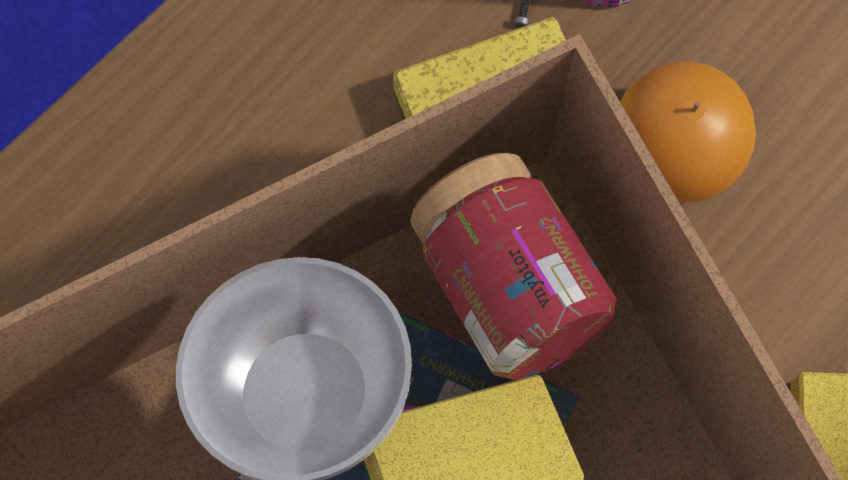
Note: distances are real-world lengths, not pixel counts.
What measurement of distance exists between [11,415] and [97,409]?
4.7 cm

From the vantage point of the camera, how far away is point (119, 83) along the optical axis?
0.972 m

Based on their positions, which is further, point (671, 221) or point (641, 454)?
point (641, 454)

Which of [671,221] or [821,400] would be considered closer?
[671,221]

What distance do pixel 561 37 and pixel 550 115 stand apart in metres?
0.085

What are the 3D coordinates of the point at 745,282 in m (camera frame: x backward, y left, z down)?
(-0.941, -0.184, 0.024)

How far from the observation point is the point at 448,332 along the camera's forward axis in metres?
0.929

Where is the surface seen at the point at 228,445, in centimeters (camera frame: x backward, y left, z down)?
(-78.5, 9.3, 9.8)

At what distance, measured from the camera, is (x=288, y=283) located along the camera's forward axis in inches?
31.90

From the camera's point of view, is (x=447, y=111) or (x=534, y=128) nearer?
(x=447, y=111)

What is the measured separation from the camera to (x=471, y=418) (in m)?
0.802

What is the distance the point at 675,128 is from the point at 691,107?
0.015 m

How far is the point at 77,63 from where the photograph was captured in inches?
76.81

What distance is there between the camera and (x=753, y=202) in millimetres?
954

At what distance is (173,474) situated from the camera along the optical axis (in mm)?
907

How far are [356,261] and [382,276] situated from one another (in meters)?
0.017

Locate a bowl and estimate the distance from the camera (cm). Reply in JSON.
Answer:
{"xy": [294, 370], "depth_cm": 81.4}

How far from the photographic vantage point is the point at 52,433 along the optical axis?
912 mm
